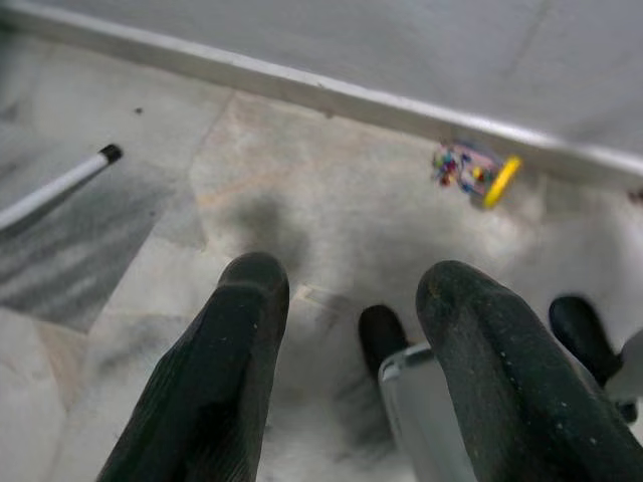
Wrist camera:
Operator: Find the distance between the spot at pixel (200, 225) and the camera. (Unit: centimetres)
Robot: 68.9
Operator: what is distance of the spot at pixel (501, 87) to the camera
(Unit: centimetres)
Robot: 49.9
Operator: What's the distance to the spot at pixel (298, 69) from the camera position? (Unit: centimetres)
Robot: 61.5
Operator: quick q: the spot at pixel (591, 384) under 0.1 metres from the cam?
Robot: Yes.
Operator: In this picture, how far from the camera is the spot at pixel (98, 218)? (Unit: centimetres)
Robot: 70.9
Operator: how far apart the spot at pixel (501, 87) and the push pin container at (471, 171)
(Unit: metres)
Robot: 0.175
